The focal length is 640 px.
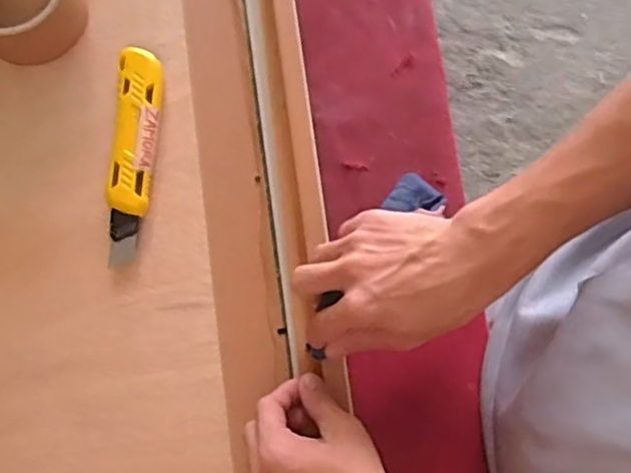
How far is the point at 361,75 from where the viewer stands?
534 mm

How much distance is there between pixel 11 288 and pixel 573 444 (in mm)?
390

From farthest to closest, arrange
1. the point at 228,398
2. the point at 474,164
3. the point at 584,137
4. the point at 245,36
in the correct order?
the point at 474,164, the point at 245,36, the point at 228,398, the point at 584,137

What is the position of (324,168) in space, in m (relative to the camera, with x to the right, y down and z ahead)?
(0.007, -0.054, 0.516)

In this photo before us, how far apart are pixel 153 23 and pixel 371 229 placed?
0.262 metres

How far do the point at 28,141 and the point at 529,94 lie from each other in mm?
1153

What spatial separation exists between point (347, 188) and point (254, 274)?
0.103m

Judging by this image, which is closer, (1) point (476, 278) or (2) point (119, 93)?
(1) point (476, 278)

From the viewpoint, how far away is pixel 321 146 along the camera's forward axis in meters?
0.521

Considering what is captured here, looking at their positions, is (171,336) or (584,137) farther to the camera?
(171,336)

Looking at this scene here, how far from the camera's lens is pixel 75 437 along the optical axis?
0.456 metres

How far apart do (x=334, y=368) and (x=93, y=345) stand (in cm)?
17.6

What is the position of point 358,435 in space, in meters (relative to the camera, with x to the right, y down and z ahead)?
(0.026, 0.122, 0.393)

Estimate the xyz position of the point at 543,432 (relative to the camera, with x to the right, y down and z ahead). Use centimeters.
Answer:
(12.2, 10.4, 34.2)

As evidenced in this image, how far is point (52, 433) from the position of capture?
456 mm

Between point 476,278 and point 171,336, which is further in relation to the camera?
point 171,336

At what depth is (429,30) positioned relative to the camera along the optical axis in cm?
54.4

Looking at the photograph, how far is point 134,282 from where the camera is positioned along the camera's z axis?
1.557 feet

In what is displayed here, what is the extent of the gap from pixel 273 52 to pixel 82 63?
0.498ft

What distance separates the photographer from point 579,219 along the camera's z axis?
1.162 ft

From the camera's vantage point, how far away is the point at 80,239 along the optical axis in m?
0.480

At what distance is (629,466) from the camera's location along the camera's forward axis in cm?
26.8

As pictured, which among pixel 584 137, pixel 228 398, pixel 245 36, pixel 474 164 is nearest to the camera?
pixel 584 137
